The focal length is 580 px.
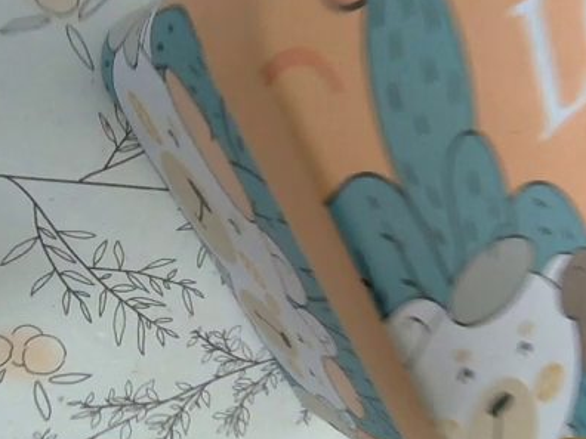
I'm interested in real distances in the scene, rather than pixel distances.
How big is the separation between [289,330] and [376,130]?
6.5 centimetres

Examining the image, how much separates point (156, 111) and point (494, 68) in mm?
63

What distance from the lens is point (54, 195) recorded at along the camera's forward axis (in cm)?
12.9

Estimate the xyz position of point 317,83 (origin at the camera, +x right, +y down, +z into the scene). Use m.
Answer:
(0.003, -0.017, 0.076)

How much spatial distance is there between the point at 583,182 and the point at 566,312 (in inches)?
1.04

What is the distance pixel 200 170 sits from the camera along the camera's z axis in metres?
0.12

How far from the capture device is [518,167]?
3.91 inches

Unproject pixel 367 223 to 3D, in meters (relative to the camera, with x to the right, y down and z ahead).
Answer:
(0.011, 0.001, 0.083)

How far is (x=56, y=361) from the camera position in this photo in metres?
0.13

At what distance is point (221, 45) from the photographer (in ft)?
0.26

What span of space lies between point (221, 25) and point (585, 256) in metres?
0.09

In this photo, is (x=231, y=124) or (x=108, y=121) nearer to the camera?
(x=231, y=124)

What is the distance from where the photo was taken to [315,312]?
0.364 feet

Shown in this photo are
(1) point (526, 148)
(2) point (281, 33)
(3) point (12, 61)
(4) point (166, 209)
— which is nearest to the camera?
(2) point (281, 33)

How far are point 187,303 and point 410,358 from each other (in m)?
0.07

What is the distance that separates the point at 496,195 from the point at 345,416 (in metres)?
0.07

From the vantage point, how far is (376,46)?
8.0 centimetres

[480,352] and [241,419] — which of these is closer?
[480,352]

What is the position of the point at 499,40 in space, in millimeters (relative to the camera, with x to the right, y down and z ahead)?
(33, -29, 93)

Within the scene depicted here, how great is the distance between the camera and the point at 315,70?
2.96 inches

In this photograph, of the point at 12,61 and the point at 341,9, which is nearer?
the point at 341,9

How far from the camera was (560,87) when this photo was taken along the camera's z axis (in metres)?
0.10

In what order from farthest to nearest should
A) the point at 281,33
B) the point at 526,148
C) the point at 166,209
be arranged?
1. the point at 166,209
2. the point at 526,148
3. the point at 281,33
